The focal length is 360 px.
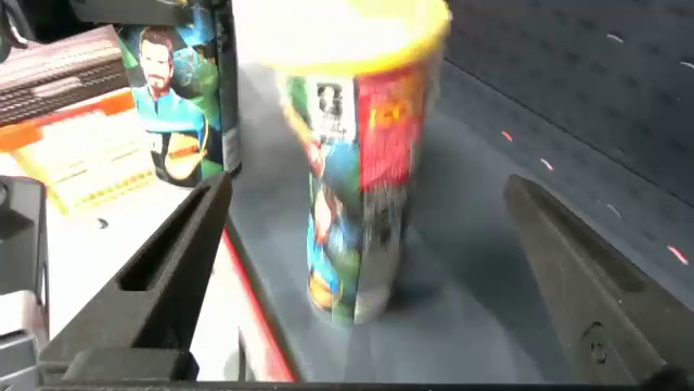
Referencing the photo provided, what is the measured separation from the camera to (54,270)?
1.366 feet

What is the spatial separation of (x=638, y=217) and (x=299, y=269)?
292mm

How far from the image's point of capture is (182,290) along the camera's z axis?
0.09 m

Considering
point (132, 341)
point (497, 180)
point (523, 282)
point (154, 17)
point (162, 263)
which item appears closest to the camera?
point (132, 341)

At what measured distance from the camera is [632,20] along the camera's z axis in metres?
0.25

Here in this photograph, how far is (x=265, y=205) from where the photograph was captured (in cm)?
35.6

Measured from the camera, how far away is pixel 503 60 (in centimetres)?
35.4

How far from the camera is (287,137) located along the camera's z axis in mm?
436

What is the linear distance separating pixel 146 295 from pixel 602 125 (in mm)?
349

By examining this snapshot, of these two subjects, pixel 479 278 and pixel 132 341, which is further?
pixel 479 278

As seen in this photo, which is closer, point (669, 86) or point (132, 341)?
point (132, 341)

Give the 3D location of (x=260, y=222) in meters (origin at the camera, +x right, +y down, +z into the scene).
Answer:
(-0.081, 0.025, 0.341)

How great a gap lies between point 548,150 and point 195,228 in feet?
1.15

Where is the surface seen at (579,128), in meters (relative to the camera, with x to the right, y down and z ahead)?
(0.208, -0.060, 0.312)

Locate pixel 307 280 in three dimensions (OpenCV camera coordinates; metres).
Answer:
(-0.032, 0.071, 0.298)

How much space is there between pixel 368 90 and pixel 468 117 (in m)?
0.33

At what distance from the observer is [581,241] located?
0.09 meters

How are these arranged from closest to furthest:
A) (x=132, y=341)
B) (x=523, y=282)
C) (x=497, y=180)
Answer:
(x=132, y=341) → (x=523, y=282) → (x=497, y=180)

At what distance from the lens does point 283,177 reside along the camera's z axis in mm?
385

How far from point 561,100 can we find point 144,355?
363 mm

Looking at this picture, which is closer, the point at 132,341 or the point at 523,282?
the point at 132,341

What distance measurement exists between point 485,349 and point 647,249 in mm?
176

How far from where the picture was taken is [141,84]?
24.4cm
